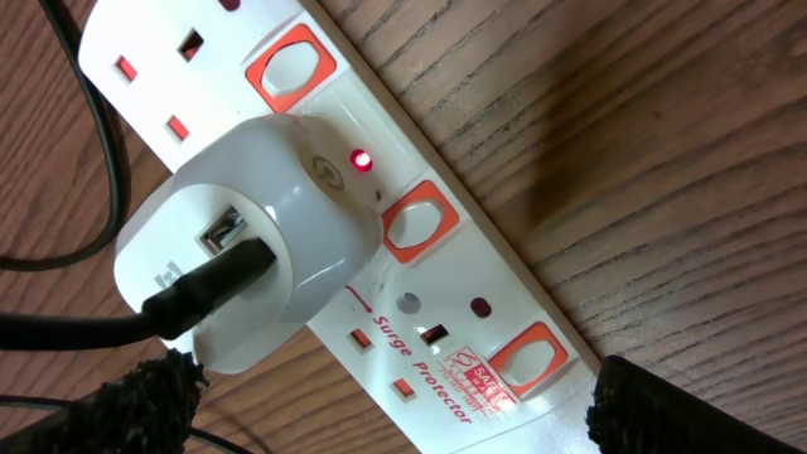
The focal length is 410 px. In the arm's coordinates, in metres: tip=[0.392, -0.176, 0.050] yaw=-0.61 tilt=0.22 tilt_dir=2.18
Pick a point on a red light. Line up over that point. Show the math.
Red light: at (359, 158)
Where the gripper would land: (421, 305)
Gap right in the image ≈ -0.019 m
Gap up in the image ≈ 0.044 m
Image right, in the arm's axes = (cos(yaw), sin(yaw)) = (cos(-0.61), sin(-0.61)) = (0.820, -0.573)
Image up, in the arm's axes = (-sin(yaw), cos(yaw)) = (0.573, 0.820)
Move = gap right × image right + gap up × image up = -0.019 × (0.820, -0.573) + 0.044 × (0.573, 0.820) = (0.010, 0.047) m
Goal = tip + move = (0.392, -0.176) + (0.010, 0.047) = (0.402, -0.129) m
Length of the move = √(0.010² + 0.047²) = 0.048 m
Lined up before the move (within 0.02 m)? 0.048 ≥ 0.02, so no
